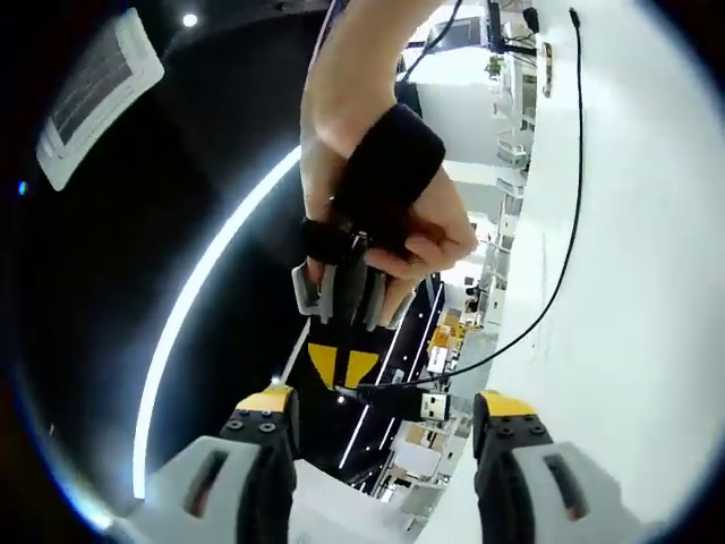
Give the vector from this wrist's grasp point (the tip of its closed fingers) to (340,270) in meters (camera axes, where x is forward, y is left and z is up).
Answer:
(0.027, 0.023, 0.056)

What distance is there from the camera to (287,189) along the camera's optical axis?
7.668 ft

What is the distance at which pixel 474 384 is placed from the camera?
1.263 m

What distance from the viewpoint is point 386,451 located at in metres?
4.722

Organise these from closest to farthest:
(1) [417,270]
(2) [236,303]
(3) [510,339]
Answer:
1. (1) [417,270]
2. (3) [510,339]
3. (2) [236,303]

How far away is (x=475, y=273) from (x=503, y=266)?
278.0cm

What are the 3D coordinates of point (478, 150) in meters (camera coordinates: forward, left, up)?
(4.561, -2.240, 2.931)

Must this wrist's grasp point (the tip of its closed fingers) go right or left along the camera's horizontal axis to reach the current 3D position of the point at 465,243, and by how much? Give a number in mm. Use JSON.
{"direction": "right", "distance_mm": 50}

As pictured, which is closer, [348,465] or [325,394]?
[325,394]

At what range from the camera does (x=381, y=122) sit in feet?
0.276

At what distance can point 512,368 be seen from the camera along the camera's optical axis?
1.609 feet

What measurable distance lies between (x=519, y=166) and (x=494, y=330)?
3.135m

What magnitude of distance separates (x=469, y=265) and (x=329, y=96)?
18.232 ft

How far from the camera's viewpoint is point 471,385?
4.144 feet

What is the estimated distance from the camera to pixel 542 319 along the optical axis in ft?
1.187

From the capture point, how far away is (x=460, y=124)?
13.767 feet

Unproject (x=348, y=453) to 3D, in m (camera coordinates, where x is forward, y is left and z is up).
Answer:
(4.202, 0.699, -3.832)

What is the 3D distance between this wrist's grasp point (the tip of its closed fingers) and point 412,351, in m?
5.244

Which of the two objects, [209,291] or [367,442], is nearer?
[209,291]

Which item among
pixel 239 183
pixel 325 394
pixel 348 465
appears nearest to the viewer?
pixel 239 183

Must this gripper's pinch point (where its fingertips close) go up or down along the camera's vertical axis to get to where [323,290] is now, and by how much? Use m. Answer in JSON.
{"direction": "up", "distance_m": 0.043}

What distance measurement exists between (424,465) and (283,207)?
2.932 metres

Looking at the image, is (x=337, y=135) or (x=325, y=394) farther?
(x=325, y=394)

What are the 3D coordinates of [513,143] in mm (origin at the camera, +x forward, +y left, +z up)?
(3272, -2373, 2409)

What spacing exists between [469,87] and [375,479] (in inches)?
354.95

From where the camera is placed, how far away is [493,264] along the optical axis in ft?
8.185

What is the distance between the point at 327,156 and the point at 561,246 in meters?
0.402
